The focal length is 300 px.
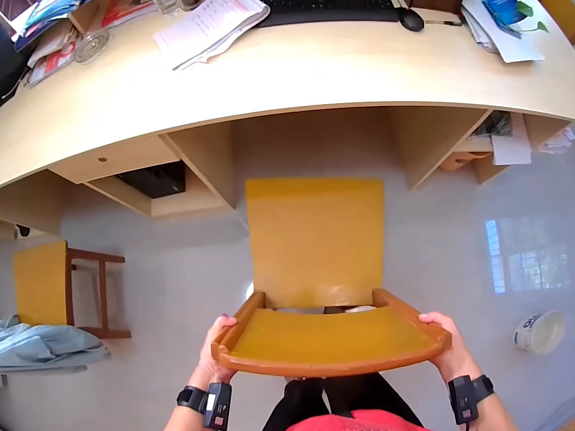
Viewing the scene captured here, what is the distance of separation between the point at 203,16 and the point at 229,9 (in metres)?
0.081

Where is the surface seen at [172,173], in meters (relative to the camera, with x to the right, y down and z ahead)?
(-0.436, -0.161, 1.057)

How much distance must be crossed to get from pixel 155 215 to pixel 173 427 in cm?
107.1

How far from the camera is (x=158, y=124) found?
60.9cm

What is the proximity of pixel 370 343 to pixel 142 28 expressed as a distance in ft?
3.084

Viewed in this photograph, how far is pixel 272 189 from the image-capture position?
2.538 feet

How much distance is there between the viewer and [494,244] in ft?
9.993

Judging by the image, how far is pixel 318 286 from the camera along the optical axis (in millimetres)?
786

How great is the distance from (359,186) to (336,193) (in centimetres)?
6.2

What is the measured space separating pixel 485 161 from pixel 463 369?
111.3 centimetres

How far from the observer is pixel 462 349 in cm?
35.9

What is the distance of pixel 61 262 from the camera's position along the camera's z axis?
796 millimetres

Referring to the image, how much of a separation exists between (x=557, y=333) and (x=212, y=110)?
61.26 inches

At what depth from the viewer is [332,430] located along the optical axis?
24.0cm

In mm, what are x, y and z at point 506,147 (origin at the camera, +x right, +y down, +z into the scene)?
(777, -251, 825)

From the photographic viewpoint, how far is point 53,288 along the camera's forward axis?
763 mm

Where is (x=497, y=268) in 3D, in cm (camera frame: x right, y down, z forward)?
(276.0, 68.3, 315.5)

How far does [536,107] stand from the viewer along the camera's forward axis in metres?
0.574
